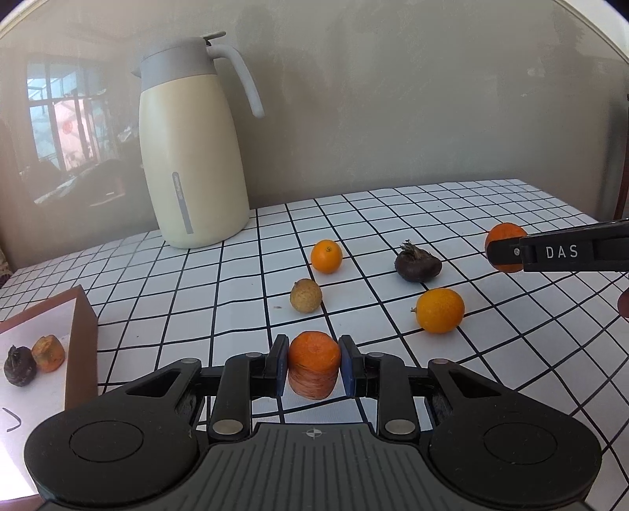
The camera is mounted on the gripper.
Q: Which object, the spot at 503,376 or the spot at 505,203, has more distance to the camera? Return JSON.
A: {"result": "spot at 505,203"}
Q: Does the spot at 514,247 appear deeper in the image than the spot at 347,223? Return JSON.
A: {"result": false}
Q: Please tell me the depth of the spot at 74,185 as seen from the camera. I need it in centimetres. Return JSON.
A: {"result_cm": 38.9}
Q: the camera and the spot at 312,66 more than 78 centimeters apart? Return JSON.
A: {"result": false}
Q: How far off is the spot at 253,291 from whoever took this picture, in centimetres? Return JSON.
A: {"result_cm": 27.6}
